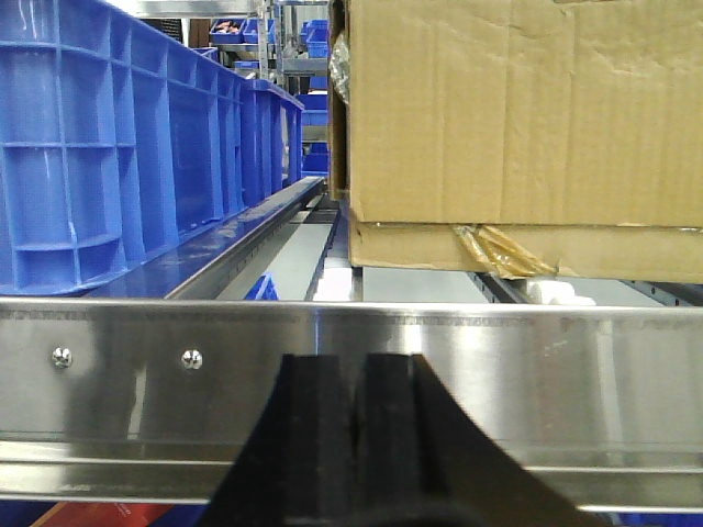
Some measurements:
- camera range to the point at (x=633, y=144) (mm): 360
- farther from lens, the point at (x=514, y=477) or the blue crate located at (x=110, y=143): blue crate located at (x=110, y=143)
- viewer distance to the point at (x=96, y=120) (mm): 312
